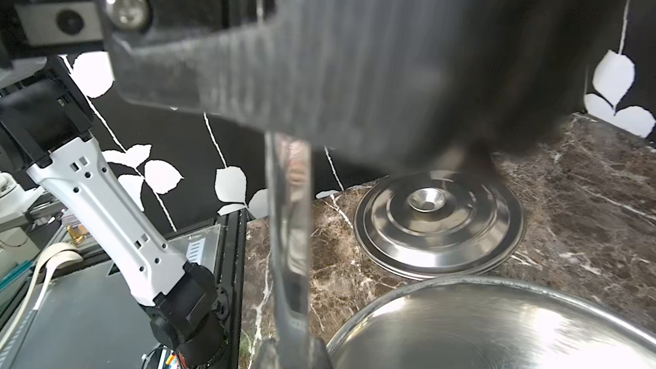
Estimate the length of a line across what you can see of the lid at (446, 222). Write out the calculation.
Physical size ≈ 25.8 cm
Opposite edges: (355, 237), (522, 210)
Size in pixels = √((522 - 355)² + (237 - 210)²) = 169 px
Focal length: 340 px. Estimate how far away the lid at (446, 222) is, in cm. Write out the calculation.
Distance = focal length × physical size / size in pixels = 340 × 25.8 / 169 = 51.9 cm
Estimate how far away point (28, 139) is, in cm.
29.9
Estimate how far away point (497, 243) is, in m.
0.48
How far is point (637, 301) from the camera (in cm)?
37.0
